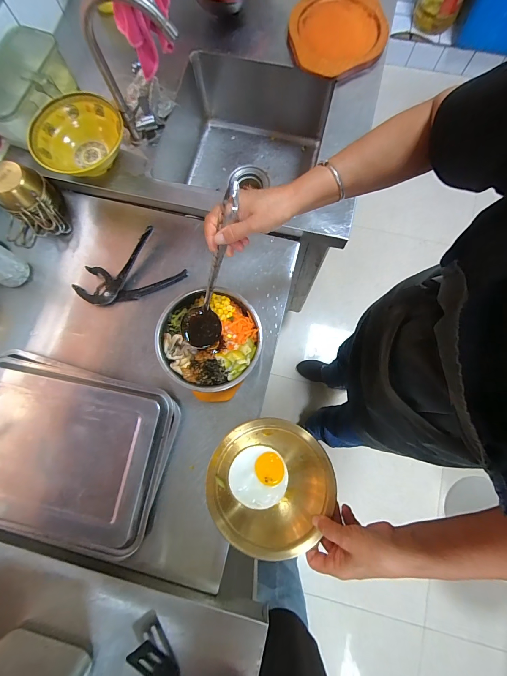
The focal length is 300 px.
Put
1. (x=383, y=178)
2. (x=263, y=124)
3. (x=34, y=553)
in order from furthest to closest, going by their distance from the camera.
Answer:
(x=263, y=124)
(x=34, y=553)
(x=383, y=178)

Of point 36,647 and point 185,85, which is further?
point 185,85

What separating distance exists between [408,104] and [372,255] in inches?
40.92

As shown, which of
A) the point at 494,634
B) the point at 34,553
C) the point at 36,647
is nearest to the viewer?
the point at 36,647

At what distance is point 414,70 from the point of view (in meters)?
1.571

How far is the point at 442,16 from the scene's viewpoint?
140.3 centimetres

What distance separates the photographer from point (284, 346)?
135.7 cm

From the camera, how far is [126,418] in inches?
21.64

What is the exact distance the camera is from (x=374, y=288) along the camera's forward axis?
56.53 inches

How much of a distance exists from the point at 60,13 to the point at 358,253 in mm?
1238

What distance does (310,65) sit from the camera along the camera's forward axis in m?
0.679

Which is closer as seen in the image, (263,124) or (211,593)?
(211,593)

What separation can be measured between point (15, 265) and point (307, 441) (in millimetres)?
666

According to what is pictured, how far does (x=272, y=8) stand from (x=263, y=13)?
29mm

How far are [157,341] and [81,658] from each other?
505 mm

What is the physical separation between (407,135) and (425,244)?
1232 millimetres

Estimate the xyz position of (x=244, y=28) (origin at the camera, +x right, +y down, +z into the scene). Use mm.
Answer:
(-21, -760, 742)

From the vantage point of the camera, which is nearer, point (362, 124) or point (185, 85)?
point (362, 124)

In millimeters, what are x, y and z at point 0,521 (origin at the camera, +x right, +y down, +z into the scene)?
(-447, 324, 534)

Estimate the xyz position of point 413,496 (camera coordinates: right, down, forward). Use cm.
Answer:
(64.2, 63.6, 121.3)

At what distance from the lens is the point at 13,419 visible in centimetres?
56.0

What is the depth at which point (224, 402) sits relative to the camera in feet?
1.956

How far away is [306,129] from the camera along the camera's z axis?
0.890m
